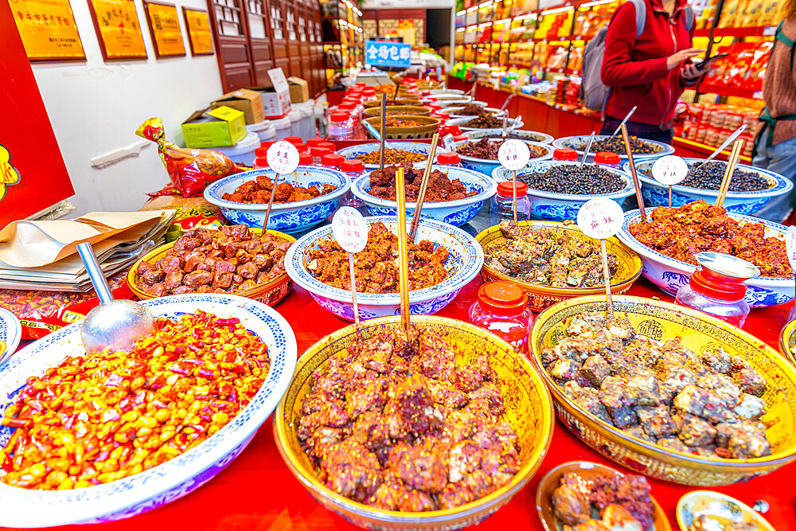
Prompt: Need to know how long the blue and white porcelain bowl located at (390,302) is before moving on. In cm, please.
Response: Physically, the blue and white porcelain bowl located at (390,302) is about 36.3 cm in length.

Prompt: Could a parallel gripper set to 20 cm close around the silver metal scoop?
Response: yes

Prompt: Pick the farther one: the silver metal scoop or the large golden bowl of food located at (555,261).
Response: Of the silver metal scoop and the large golden bowl of food located at (555,261), the camera is farther from the large golden bowl of food.

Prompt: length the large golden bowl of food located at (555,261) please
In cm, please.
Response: The length of the large golden bowl of food located at (555,261) is about 35.1 cm.

